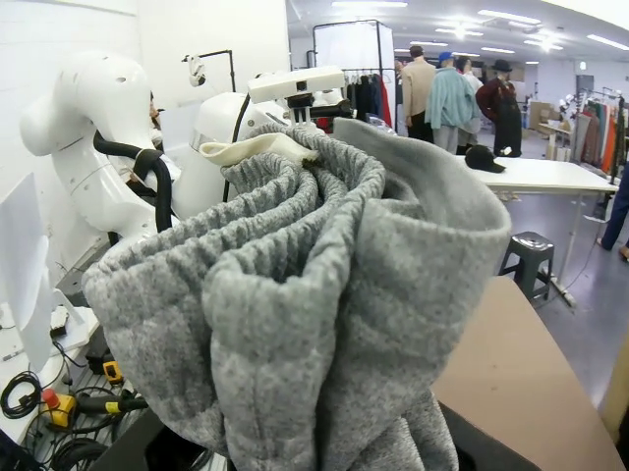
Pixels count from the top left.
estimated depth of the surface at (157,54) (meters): 3.374
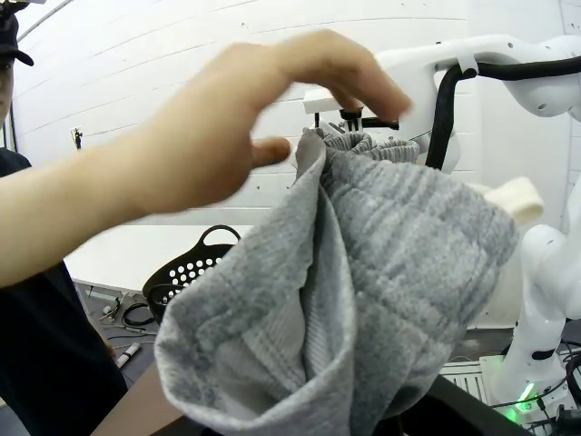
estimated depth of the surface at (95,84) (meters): 1.862
